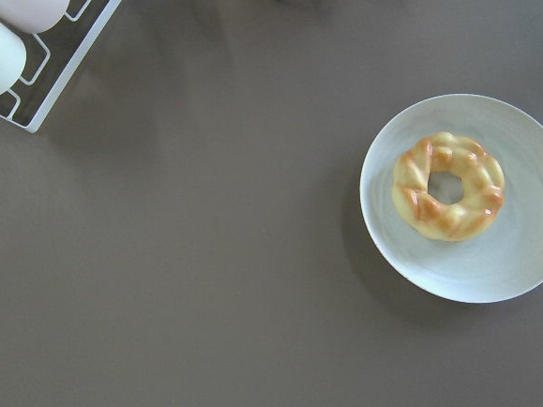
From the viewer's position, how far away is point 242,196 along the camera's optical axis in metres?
0.435

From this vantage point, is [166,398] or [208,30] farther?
[208,30]

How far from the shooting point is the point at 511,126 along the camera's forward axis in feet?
1.382

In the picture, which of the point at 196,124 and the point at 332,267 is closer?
the point at 332,267

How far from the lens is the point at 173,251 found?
424mm

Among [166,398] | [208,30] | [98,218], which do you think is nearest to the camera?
[166,398]

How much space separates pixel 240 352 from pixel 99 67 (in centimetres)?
33.1

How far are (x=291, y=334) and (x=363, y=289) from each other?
80 millimetres

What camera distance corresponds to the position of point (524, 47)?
1.515 ft

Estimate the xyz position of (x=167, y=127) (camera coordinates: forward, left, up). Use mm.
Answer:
(455, 108, 79)

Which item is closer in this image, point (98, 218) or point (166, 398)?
point (166, 398)

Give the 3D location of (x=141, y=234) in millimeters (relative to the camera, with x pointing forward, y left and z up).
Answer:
(429, 128, -31)

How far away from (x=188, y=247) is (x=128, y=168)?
0.342 feet

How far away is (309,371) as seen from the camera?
39.3 cm

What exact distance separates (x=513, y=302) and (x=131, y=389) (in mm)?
361

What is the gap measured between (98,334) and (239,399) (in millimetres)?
145

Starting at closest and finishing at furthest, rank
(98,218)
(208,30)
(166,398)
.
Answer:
(166,398) → (98,218) → (208,30)

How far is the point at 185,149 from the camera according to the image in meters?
0.448

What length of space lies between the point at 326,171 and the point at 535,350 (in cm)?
25.3

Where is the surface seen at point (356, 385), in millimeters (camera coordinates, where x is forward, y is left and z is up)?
(388, -77, -164)

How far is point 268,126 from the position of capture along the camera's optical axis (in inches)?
17.78

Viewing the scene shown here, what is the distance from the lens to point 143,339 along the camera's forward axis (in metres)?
0.405

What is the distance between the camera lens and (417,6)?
478 millimetres
